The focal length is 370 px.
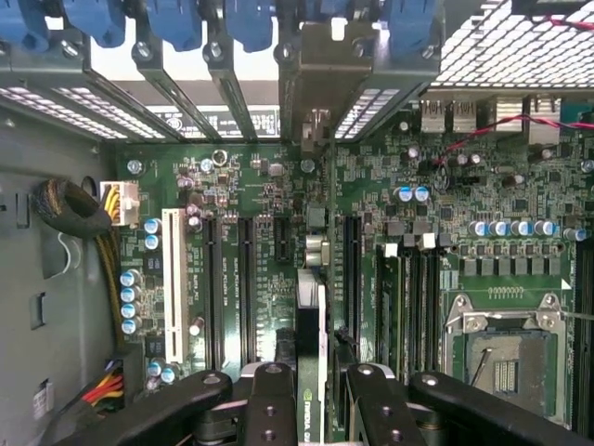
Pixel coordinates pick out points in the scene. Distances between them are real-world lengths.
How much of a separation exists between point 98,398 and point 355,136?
0.186 meters

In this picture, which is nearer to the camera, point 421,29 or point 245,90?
point 421,29

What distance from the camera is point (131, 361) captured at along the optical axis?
0.200 metres

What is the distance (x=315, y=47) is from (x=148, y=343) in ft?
0.606

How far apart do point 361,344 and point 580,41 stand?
174mm

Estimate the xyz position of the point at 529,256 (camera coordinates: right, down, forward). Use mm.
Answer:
(142, 18, 221)

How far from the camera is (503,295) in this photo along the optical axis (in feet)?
0.724

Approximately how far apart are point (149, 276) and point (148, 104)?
0.109 metres

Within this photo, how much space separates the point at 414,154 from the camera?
209 millimetres

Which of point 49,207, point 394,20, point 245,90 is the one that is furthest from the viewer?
point 49,207

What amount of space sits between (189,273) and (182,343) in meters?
0.039

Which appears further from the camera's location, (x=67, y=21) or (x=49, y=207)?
(x=49, y=207)

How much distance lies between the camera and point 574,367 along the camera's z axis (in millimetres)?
225

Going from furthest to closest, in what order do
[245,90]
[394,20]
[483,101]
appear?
[483,101], [245,90], [394,20]

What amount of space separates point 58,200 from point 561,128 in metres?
0.271

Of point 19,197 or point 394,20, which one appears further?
point 19,197

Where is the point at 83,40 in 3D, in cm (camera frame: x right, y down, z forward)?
(-5.9, -5.2, 10.1)

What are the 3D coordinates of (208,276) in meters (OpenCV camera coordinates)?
(-0.051, 0.029, 0.213)

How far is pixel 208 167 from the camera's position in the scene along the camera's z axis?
0.697 feet

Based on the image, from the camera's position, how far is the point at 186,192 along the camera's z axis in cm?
21.2

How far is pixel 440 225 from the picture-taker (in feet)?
0.716

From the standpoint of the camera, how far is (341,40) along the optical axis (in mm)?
103

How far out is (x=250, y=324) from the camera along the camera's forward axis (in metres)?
0.216
